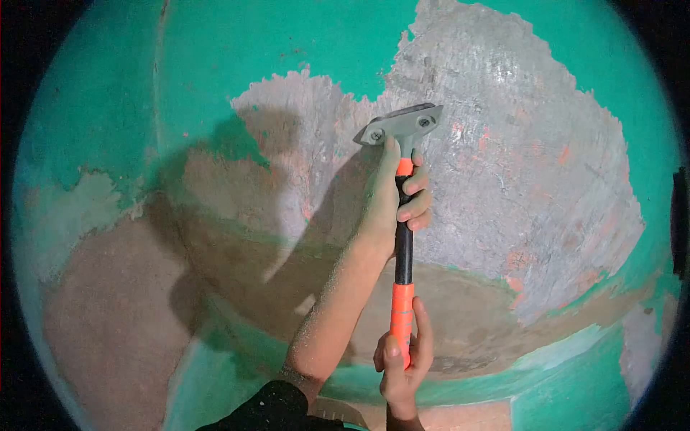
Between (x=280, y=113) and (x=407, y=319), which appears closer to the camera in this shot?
(x=407, y=319)

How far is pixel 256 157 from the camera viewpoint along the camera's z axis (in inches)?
12.52

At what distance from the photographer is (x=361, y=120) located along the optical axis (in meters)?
0.265

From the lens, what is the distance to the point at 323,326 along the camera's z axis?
0.860 ft

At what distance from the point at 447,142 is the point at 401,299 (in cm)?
20.8

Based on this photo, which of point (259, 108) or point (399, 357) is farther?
point (259, 108)

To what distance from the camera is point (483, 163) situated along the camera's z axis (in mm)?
265

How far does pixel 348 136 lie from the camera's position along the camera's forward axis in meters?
0.281

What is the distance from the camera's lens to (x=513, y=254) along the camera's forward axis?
0.342m

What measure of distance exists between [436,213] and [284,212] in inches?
9.90

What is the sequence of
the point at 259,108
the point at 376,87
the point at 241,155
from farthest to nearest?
the point at 241,155 → the point at 259,108 → the point at 376,87

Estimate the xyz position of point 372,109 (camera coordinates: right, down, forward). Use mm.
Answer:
(28, -146, 254)

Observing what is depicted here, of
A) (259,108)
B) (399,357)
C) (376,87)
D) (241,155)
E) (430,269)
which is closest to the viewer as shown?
(399,357)

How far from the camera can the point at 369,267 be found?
0.247m

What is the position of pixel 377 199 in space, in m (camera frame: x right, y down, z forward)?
(0.027, -0.025, 0.220)

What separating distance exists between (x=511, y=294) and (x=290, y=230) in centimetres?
51.8

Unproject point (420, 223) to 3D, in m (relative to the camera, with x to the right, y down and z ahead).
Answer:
(0.075, -0.001, 0.227)

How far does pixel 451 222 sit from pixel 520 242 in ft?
0.536

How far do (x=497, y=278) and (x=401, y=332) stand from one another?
0.981 feet

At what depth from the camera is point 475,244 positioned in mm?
348

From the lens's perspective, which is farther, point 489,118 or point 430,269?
point 430,269

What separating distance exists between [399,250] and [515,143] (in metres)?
0.231

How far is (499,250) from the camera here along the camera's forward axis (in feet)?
1.129
